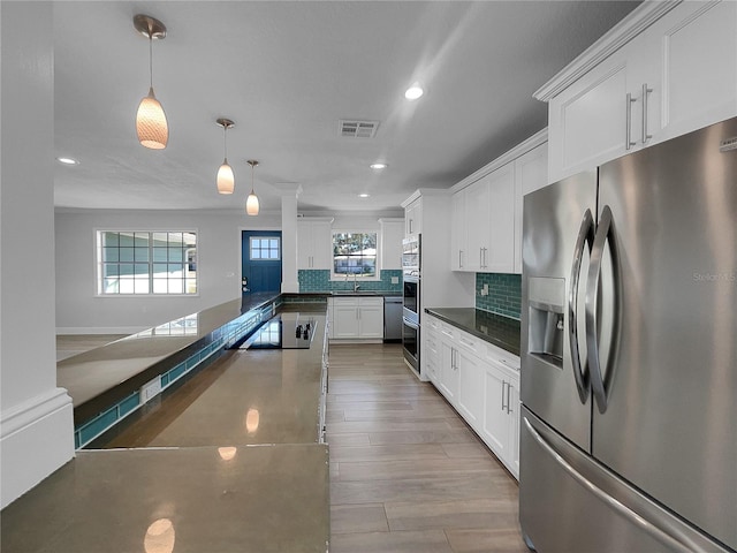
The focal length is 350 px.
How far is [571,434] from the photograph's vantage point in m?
1.38

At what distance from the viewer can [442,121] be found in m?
2.46

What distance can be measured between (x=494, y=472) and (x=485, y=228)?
1993mm

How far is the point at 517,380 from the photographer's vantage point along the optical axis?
211cm

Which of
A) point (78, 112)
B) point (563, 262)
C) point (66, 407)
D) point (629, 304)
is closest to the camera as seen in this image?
point (66, 407)

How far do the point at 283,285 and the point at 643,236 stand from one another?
408 centimetres

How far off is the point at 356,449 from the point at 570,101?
2.51m

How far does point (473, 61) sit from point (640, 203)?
3.66 ft

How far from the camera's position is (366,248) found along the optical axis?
22.7ft

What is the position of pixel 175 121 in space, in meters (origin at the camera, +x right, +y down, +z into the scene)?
(-1.38, -1.11, 2.50)

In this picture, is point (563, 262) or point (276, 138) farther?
point (276, 138)

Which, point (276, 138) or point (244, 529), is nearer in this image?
point (244, 529)

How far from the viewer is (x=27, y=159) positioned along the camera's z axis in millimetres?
629

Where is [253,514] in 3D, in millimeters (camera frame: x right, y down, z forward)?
(-184, 382, 563)

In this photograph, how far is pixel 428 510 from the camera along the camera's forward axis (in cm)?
195

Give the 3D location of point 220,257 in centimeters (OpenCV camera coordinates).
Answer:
(-297, -38, 702)

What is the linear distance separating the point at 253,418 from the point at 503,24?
5.92 ft

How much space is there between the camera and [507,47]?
1.63 meters

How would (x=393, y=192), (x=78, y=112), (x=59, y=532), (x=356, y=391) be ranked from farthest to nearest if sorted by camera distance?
(x=393, y=192)
(x=356, y=391)
(x=78, y=112)
(x=59, y=532)

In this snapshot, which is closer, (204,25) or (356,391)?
(204,25)

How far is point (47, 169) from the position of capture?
675 mm

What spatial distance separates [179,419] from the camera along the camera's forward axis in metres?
1.08

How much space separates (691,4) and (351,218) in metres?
5.91
